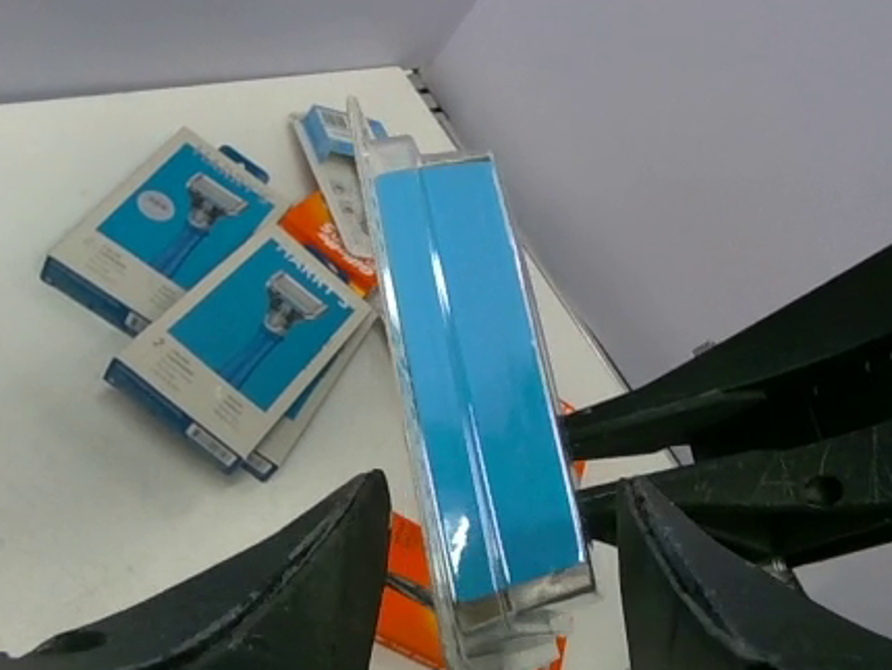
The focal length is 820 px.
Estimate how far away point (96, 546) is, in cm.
55.3
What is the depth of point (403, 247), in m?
0.14
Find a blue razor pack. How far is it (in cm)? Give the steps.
Location: (507, 550)
Edges: (405, 400), (548, 374)
Size in pixels = sqrt((548 - 405)**2 + (400 - 374)**2) = 145 px
True size ~ 2.4 cm
Depth = focal length * true size / size in pixels = 820 * 2.4 / 145 = 13.6 cm
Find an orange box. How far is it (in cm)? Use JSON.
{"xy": [310, 220], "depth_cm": 73.1}
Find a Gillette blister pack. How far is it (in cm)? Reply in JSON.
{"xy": [189, 208], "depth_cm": 67.5}
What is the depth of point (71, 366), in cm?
59.6
